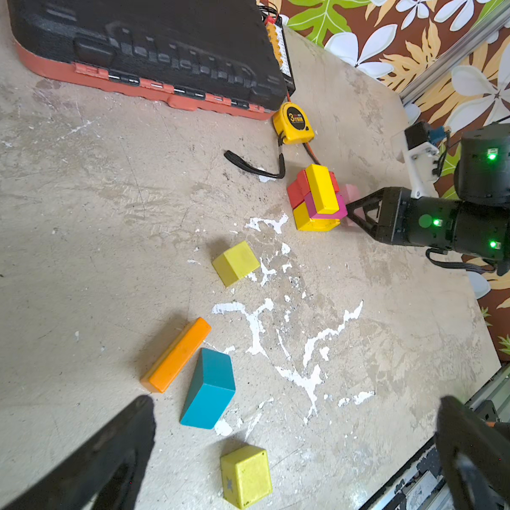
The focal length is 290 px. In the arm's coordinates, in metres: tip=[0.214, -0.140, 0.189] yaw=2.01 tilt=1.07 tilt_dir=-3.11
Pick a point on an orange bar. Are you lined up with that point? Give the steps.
Orange bar: at (177, 355)
Spot straight below the gripper: (154, 412)
Offset right in the picture ≈ 0.002 m
Offset up in the picture ≈ 0.038 m
Picture right, in the arm's axes = (cos(yaw), sin(yaw)) = (cos(2.01), sin(2.01)) = (-0.425, 0.905)
Picture up, in the arm's axes = (-sin(yaw), cos(yaw)) = (-0.905, -0.425)
Move = offset right × picture right + offset up × picture up = 0.002 × (-0.425, 0.905) + 0.038 × (-0.905, -0.425) = (-0.035, -0.014) m
Goal = tip + move = (0.214, -0.140) + (-0.035, -0.014) = (0.179, -0.154) m
Length of the move = √((-0.035)² + (-0.014)²) = 0.038 m
Lined up (within 0.02 m)? 0.038 ≥ 0.02, so no
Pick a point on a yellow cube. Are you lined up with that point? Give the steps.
Yellow cube: at (247, 476)
Spot straight below the gripper: (154, 412)
Offset right in the picture ≈ 0.071 m
Offset up in the picture ≈ -0.041 m
Picture right, in the arm's axes = (cos(yaw), sin(yaw)) = (cos(2.01), sin(2.01)) = (-0.425, 0.905)
Picture up, in the arm's axes = (-sin(yaw), cos(yaw)) = (-0.905, -0.425)
Move = offset right × picture right + offset up × picture up = 0.071 × (-0.425, 0.905) + (-0.041) × (-0.905, -0.425) = (0.007, 0.082) m
Goal = tip + move = (0.214, -0.140) + (0.007, 0.082) = (0.221, -0.058) m
Length of the move = √(0.007² + 0.082²) = 0.082 m
Lined up (within 0.02 m)? 0.082 ≥ 0.02, so no
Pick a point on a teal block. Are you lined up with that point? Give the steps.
Teal block: at (208, 388)
Spot straight below the gripper: (154, 412)
Offset right in the picture ≈ 0.031 m
Offset up in the picture ≈ 0.016 m
Picture right, in the arm's axes = (cos(yaw), sin(yaw)) = (cos(2.01), sin(2.01)) = (-0.425, 0.905)
Picture up, in the arm's axes = (-sin(yaw), cos(yaw)) = (-0.905, -0.425)
Move = offset right × picture right + offset up × picture up = 0.031 × (-0.425, 0.905) + 0.016 × (-0.905, -0.425) = (-0.028, 0.021) m
Goal = tip + move = (0.214, -0.140) + (-0.028, 0.021) = (0.186, -0.119) m
Length of the move = √((-0.028)² + 0.021²) = 0.035 m
Lined up (within 0.02 m)? 0.035 ≥ 0.02, so no
